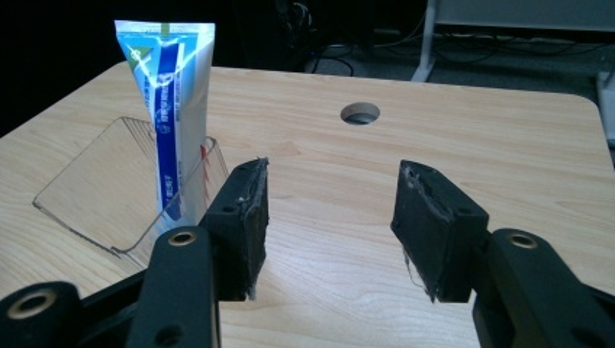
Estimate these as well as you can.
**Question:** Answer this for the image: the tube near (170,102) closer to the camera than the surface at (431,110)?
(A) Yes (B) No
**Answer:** (A)

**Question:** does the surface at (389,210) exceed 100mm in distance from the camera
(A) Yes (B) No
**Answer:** (A)

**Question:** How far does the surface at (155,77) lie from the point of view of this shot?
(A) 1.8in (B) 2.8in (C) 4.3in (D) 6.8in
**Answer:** (D)

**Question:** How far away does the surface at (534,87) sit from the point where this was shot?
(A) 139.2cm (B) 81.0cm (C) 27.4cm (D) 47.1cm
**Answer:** (A)

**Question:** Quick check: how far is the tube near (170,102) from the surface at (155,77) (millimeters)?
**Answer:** 16mm

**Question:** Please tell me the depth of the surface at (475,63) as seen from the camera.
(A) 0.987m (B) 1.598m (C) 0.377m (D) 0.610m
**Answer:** (B)

